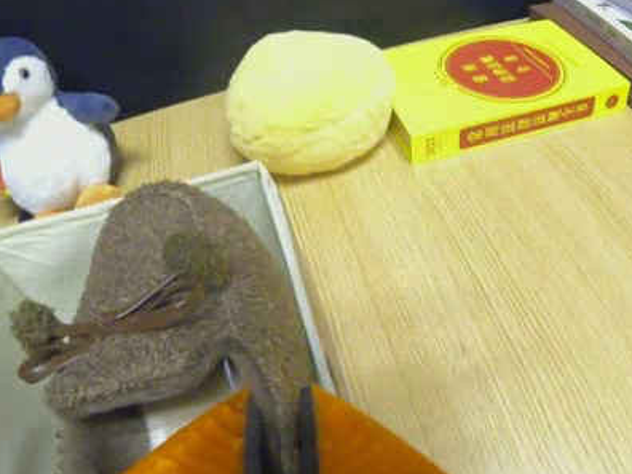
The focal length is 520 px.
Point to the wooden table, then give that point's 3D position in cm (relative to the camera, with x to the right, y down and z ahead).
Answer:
(604, 318), at (22.0, 7.7, 35.5)

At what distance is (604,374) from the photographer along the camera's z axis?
1.066 feet

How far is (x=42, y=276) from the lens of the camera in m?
0.303

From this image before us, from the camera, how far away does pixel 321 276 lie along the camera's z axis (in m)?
0.432

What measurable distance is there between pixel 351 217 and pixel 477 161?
143 millimetres

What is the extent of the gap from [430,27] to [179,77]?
0.372 meters

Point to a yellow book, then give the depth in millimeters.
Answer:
[503,86], 503 millimeters

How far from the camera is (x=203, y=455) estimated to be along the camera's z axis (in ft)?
0.358

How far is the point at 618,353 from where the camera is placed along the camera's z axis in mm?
332

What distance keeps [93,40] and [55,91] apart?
226 millimetres

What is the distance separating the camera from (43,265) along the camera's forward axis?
0.977 feet

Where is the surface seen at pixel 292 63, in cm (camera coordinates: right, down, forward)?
(-1.9, -17.6, 44.0)

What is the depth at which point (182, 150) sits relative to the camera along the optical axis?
0.574 m

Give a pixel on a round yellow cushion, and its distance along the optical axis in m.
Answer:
(312, 99), 0.435 m

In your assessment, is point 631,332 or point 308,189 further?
point 308,189

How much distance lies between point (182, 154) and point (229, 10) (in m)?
0.246

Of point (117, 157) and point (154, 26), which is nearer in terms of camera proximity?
point (117, 157)

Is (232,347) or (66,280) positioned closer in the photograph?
(232,347)

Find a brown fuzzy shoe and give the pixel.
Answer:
(173,304)

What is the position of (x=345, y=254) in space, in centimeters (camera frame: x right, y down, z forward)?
(2.5, 1.7, 44.4)

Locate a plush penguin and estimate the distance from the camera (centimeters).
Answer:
[39, 128], 45.3 centimeters

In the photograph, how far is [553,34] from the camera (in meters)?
0.558
